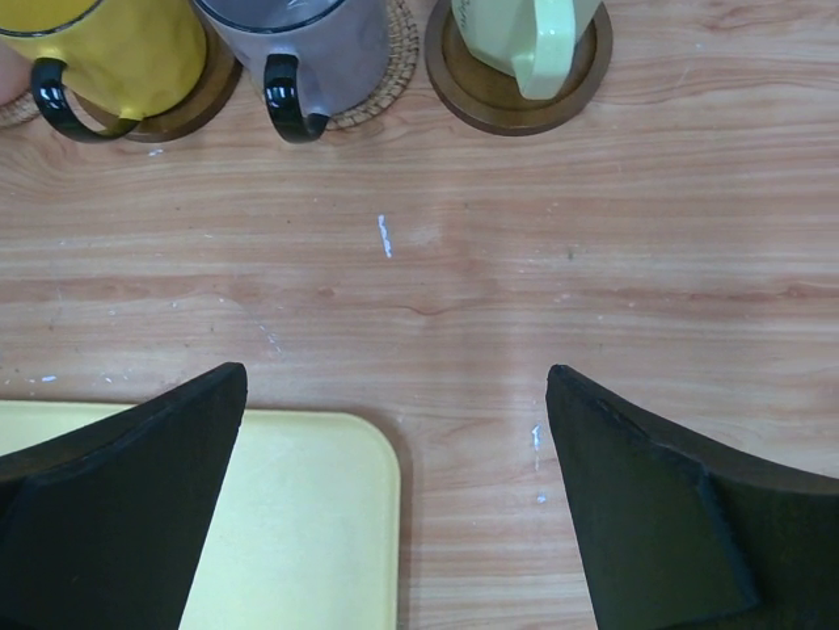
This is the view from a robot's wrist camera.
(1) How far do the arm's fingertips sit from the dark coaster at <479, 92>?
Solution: About 8.4 inches
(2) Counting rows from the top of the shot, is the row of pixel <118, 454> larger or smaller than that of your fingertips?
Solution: Larger
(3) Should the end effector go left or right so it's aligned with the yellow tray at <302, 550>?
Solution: Left
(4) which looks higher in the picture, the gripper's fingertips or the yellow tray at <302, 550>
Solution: The gripper's fingertips
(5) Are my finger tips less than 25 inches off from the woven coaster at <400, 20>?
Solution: Yep
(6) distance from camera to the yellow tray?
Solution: About 11.0 inches
